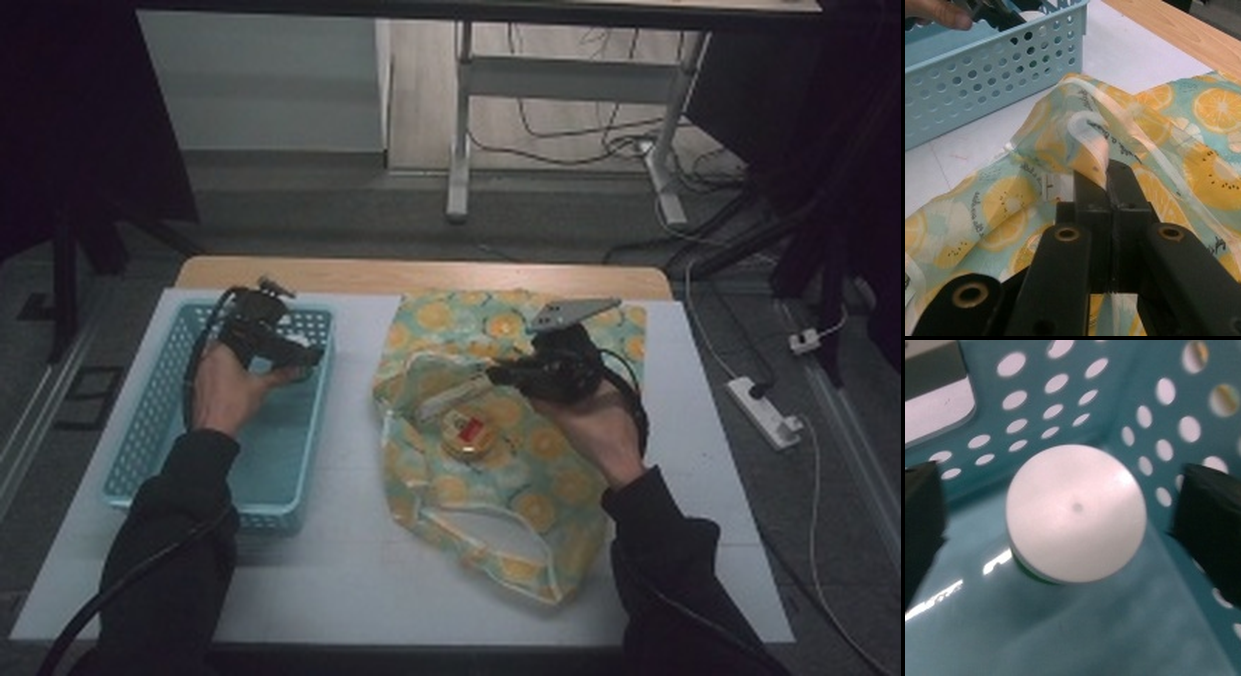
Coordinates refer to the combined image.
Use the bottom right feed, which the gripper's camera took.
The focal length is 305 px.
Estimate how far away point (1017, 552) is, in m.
0.087
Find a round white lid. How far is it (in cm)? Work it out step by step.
Location: (1076, 514)
Edge pixels: (1006, 514), (1145, 514)
Span in the image = 1145 - 1006 = 139 px
True span ≈ 4.0 cm
Distance = focal length * true span / span in the image = 305 * 4.0 / 139 = 8.8 cm
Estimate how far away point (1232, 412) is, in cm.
8.1
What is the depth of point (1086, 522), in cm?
8.7
